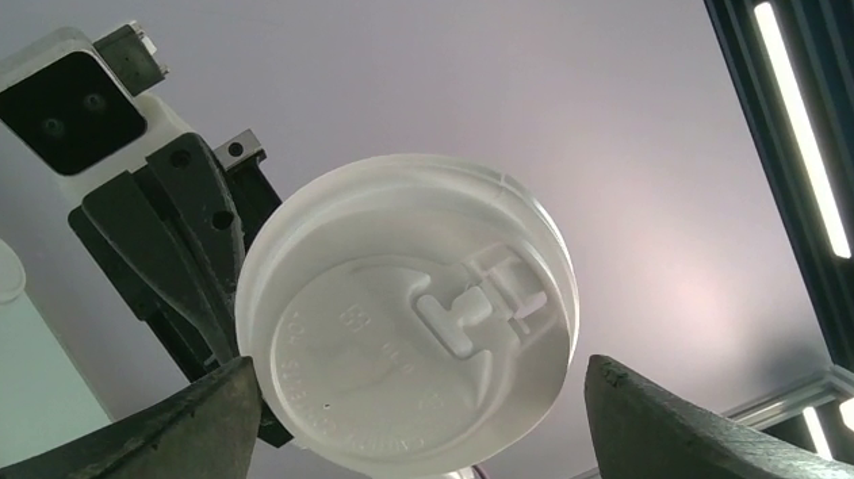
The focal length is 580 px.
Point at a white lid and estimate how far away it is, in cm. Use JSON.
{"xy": [406, 305], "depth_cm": 13.8}
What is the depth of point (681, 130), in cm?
75.7
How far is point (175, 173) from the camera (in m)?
0.215
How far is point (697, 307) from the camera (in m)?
0.813
